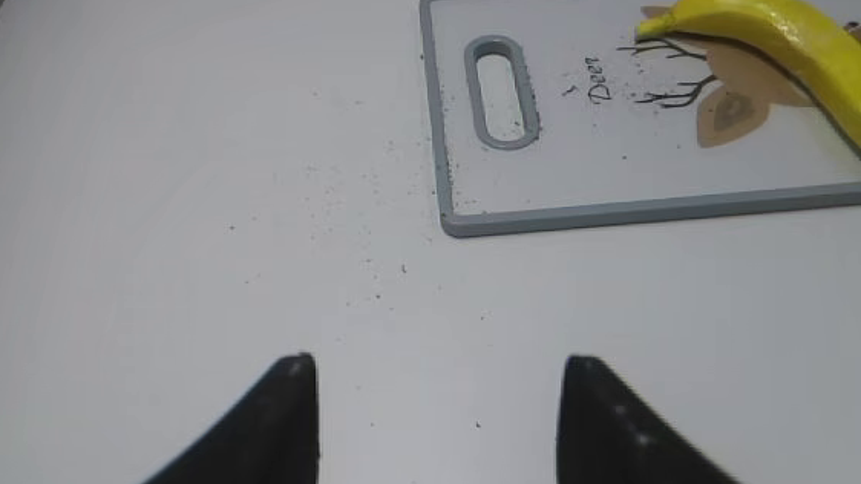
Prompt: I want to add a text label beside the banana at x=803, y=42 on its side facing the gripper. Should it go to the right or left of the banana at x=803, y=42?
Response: left

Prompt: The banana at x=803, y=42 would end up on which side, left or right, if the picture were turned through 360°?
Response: right

